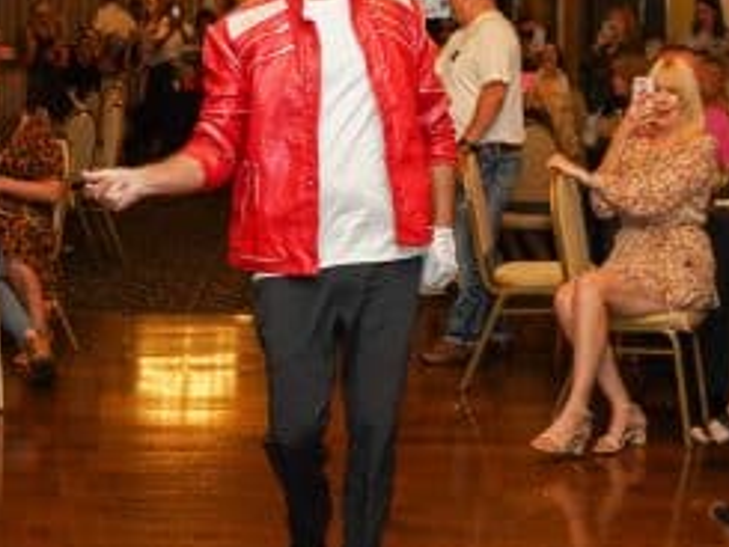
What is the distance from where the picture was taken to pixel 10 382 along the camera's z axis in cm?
832

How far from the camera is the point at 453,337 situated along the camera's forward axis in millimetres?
8885

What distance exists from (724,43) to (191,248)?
3.79 m

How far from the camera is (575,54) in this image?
53.2 feet

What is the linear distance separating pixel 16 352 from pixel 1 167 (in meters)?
0.71

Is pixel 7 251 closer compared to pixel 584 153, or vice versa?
pixel 7 251

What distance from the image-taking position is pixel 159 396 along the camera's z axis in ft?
25.9

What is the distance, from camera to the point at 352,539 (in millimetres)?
4720

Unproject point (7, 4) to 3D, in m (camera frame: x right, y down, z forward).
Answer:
(-4.59, -3.46, 28.38)

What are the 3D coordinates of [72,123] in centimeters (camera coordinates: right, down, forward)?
(-157, -81, 1187)

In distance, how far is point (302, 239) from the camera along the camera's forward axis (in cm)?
458

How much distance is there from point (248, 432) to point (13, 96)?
271 cm

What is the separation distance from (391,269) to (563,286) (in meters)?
2.43

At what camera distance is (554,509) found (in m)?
6.09

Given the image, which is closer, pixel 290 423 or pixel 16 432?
pixel 290 423

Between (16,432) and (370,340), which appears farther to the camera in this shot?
(16,432)

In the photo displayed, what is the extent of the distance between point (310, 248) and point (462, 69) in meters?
4.41

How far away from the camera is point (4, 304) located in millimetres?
8307

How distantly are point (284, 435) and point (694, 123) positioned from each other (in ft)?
8.73

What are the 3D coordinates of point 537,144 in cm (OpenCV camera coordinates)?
(78, -58, 990)

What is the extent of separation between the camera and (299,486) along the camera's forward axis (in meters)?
4.92

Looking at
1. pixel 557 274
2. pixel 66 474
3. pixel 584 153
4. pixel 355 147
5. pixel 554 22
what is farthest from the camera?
pixel 554 22

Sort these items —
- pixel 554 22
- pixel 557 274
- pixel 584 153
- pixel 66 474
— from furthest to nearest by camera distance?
1. pixel 554 22
2. pixel 584 153
3. pixel 557 274
4. pixel 66 474
